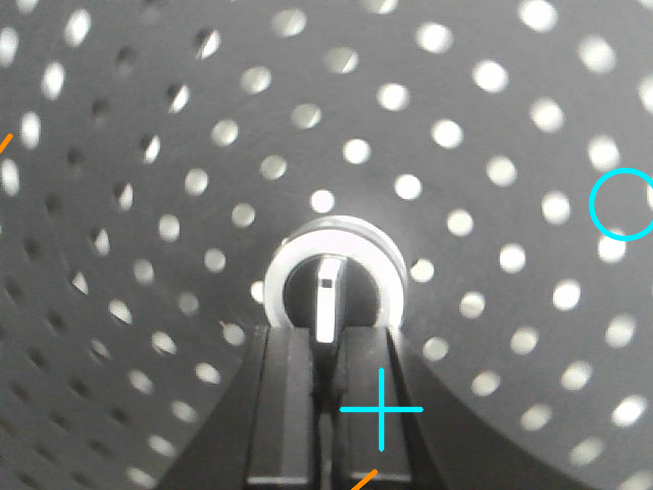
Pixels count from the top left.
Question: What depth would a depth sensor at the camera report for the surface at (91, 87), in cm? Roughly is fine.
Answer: roughly 14 cm

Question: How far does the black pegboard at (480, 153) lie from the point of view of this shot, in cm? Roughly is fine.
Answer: roughly 13 cm

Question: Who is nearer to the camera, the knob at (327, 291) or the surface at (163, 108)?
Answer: the knob at (327, 291)

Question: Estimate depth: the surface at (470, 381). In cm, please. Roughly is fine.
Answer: roughly 15 cm

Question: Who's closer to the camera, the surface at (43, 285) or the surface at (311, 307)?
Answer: the surface at (311, 307)

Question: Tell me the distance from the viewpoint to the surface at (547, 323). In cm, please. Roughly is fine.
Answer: roughly 14 cm

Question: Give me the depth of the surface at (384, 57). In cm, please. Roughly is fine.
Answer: roughly 13 cm

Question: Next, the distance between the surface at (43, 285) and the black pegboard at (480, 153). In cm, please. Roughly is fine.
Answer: roughly 14 cm

